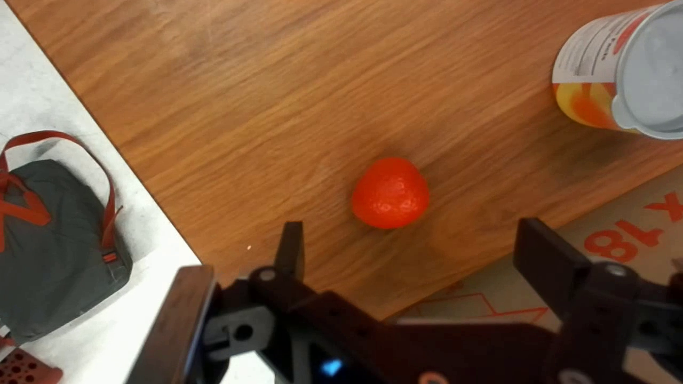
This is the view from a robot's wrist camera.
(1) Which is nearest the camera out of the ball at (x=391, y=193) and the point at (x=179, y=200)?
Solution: The ball at (x=391, y=193)
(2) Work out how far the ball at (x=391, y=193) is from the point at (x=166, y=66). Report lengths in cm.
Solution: 15.4 centimeters
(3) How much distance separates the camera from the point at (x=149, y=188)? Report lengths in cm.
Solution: 25.6 centimeters
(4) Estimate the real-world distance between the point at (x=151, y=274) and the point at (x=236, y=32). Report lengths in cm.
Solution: 98.0 centimeters
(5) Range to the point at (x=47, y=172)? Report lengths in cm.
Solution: 90.6 centimeters
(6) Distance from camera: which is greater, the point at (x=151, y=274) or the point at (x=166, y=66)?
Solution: The point at (x=151, y=274)
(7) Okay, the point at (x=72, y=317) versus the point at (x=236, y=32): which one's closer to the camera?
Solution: The point at (x=236, y=32)
